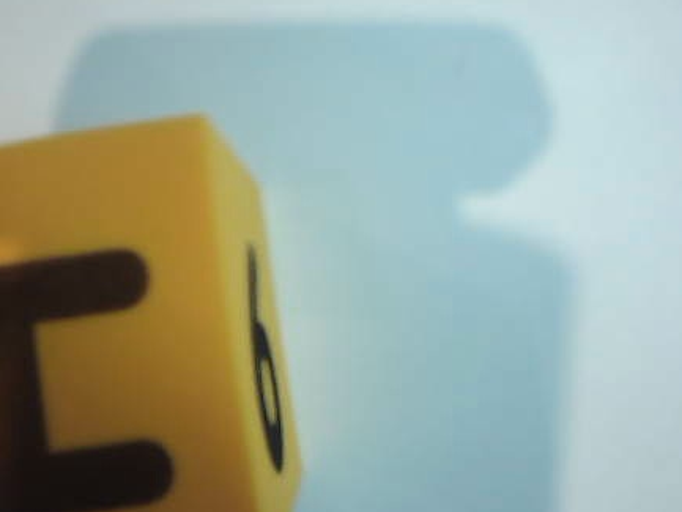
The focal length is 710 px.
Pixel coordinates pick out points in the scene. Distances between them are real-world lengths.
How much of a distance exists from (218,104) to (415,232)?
0.132 ft

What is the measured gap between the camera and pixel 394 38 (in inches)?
4.84

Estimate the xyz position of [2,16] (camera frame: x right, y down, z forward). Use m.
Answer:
(-0.059, -0.042, 0.125)

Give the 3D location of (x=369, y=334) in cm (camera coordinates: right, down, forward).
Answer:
(0.5, 1.3, 12.1)

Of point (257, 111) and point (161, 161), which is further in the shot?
point (257, 111)

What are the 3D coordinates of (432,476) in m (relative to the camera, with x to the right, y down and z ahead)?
(0.015, 0.037, 0.119)

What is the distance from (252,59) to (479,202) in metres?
0.046

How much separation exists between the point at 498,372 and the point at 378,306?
2.3cm

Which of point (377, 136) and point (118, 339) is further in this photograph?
point (377, 136)

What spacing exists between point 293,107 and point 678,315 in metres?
0.072

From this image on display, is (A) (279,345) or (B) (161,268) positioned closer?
(B) (161,268)

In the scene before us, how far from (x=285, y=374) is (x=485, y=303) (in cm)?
3.5

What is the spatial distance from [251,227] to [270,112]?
2.9cm

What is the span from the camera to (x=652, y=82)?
0.399ft

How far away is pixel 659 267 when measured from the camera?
12.1 centimetres

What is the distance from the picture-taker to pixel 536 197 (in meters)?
0.121

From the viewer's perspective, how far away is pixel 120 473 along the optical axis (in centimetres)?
7.3

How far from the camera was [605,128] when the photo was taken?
4.79 inches

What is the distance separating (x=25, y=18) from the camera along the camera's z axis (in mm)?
125

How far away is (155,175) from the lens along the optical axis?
7.6 cm

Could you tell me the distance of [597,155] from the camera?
121 millimetres
